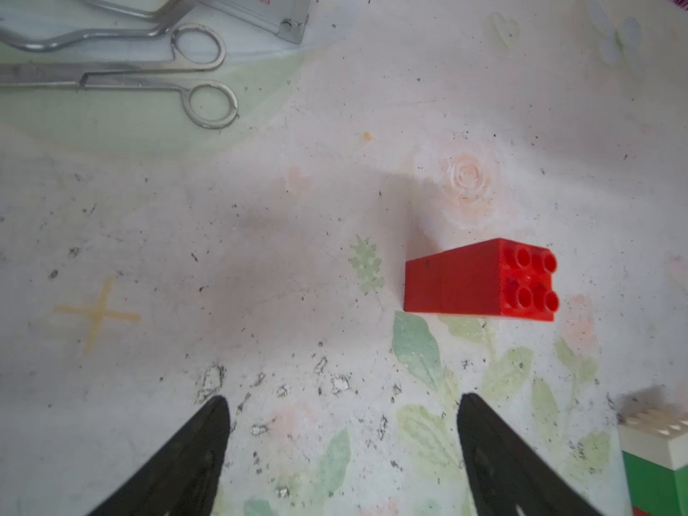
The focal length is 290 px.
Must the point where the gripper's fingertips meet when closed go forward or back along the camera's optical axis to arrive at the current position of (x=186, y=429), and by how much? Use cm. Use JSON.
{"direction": "back", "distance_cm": 1.8}

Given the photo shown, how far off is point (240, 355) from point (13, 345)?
0.301 feet

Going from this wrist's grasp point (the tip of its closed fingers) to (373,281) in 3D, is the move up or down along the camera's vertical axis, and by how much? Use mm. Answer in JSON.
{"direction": "up", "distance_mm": 34}

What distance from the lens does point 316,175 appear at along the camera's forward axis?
0.602 feet

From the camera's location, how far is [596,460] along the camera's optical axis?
231mm

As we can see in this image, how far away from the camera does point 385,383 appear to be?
0.594ft

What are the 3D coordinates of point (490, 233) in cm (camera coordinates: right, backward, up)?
(11.6, -22.6, 1.8)

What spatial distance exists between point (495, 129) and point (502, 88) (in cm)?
4.2

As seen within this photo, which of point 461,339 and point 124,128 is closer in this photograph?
point 124,128

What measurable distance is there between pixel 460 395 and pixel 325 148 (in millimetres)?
179

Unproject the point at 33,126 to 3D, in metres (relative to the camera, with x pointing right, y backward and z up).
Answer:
(-0.148, -0.138, 0.059)

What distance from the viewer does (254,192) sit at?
16.9cm

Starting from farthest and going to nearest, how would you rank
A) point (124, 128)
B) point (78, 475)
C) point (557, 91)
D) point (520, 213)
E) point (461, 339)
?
point (557, 91) > point (520, 213) > point (461, 339) > point (124, 128) > point (78, 475)

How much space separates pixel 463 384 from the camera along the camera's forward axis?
7.85 inches

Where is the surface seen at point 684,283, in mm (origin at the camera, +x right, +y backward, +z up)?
(366, -307, -25)

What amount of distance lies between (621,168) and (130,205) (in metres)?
0.43

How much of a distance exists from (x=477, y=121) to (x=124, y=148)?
0.812ft

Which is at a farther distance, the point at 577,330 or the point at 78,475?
the point at 577,330

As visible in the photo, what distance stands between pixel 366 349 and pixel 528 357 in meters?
0.14

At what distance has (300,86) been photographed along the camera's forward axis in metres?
0.19

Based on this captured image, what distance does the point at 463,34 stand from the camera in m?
0.25

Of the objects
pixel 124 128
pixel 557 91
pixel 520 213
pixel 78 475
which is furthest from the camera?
pixel 557 91

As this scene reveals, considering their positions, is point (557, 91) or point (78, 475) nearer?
point (78, 475)

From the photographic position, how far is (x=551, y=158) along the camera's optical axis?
0.863 feet

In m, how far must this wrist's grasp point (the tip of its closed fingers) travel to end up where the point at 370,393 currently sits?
0.09

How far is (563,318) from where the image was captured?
24.0cm

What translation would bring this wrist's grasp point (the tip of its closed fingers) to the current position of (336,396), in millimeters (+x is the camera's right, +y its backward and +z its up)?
(-6, -73, -27)
